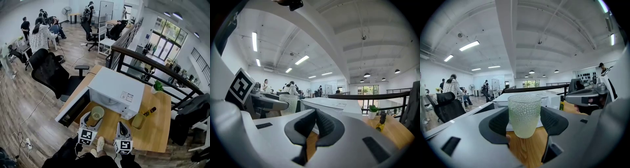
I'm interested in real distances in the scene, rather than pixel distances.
How long would a straight line from the spot at pixel [492, 44] to the spot at pixel [480, 70] be? Reply in plain English.
Answer:
Around 3.68 m, point to point.
When you look at this picture and think about how far things are from the camera, which would you say is nearer, the spot at pixel [478, 80] or the spot at pixel [561, 77]? Reply in plain English.
Answer:
The spot at pixel [478, 80], it seems.
Which is the far one, the spot at pixel [492, 44] or the spot at pixel [480, 70]? Reply in plain English.
Answer:
the spot at pixel [480, 70]
Could you tell me how far apart the spot at pixel [561, 77] and the spot at pixel [536, 81] really are? Reply in plain English.
Answer:
About 3.59 m, straight-line.
